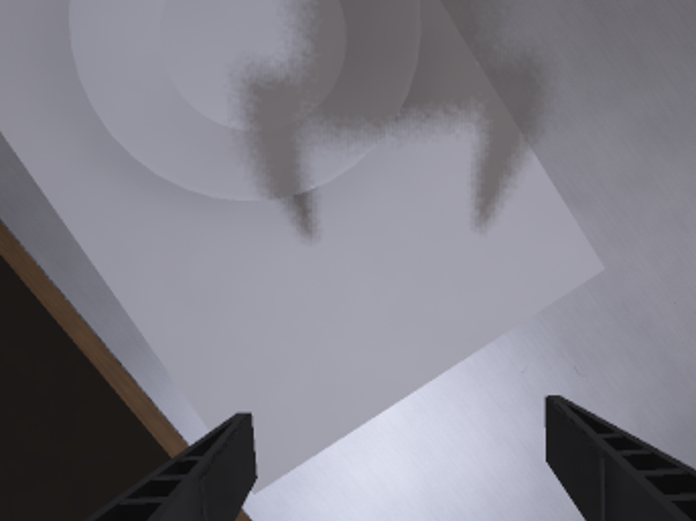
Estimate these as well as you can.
- Could you tell me how far apart the spot at (132, 436) and the plate near (244, 33) really are (millimeters)?
- 769 mm.
- What distance separates the spot at (465, 461) from the spot at (220, 84) (millimeters)?
- 222 mm.
- camera to the plate near (244, 33) distance pls
(Unit: millimeters)
- 254 mm.
- Tell me the distance from the viewpoint to the spot at (132, 436). (Unit: millimeters)
- 850 mm.
- How far does the spot at (90, 159) sit from the spot at (41, 513) (millimeters)?
- 543 mm.
- Report the depth value at the spot at (297, 430). (Unit: millimeters)
- 263 mm.
